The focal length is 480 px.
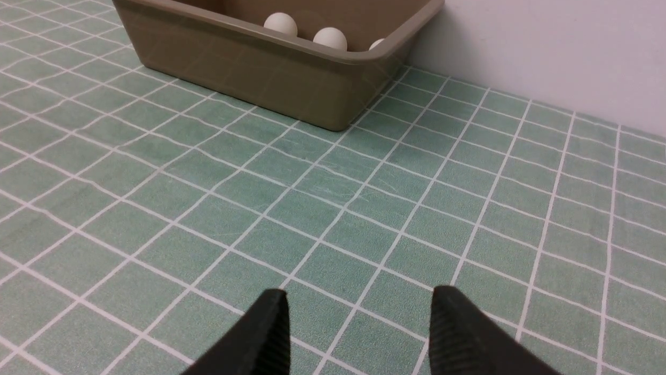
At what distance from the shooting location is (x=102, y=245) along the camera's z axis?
0.326 metres

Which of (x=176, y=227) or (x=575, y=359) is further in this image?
(x=176, y=227)

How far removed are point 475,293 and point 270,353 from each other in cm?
25.1

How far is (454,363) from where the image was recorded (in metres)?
0.098

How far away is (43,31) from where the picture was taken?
22.89 inches

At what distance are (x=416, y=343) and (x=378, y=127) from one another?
243mm

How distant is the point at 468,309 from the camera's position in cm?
10.0

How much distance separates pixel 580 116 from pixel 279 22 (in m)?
0.353

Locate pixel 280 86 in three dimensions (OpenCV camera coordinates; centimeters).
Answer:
(-4.8, -9.2, 44.7)

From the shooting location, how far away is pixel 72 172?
1.250ft

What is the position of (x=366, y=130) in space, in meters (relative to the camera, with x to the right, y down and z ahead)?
(0.033, -0.055, 0.467)

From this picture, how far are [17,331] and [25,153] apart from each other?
179mm

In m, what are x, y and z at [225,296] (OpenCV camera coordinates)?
(-0.066, 0.067, 0.300)

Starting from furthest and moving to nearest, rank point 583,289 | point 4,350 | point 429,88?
point 429,88 > point 583,289 > point 4,350

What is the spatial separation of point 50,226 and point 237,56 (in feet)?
0.684

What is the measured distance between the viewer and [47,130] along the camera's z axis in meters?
0.423

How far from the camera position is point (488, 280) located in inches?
12.83

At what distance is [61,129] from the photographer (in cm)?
42.6

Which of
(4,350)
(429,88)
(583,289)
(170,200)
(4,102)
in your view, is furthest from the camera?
(429,88)

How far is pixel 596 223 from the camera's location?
38.4 centimetres

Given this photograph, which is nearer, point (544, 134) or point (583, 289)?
point (583, 289)

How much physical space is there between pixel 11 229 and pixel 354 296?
0.766 feet
